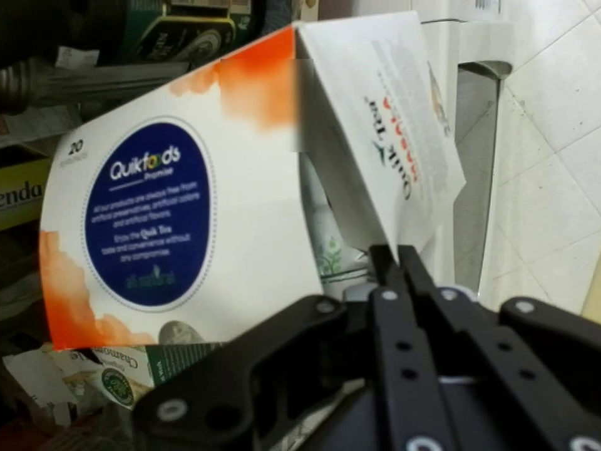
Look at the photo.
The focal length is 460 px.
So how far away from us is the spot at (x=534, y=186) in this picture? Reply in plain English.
57.9 cm from the camera.
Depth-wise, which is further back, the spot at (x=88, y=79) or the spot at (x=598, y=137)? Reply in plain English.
The spot at (x=598, y=137) lies farther out.
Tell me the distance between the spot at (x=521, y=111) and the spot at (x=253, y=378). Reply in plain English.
Around 56.9 cm.
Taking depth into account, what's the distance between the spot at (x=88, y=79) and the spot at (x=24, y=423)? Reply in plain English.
~29.4 cm
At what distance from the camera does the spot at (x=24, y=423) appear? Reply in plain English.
The depth is 38.1 cm.
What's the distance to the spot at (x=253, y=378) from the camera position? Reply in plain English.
9.5 cm or so.
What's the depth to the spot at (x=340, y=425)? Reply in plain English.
Looks like 8.4 cm.
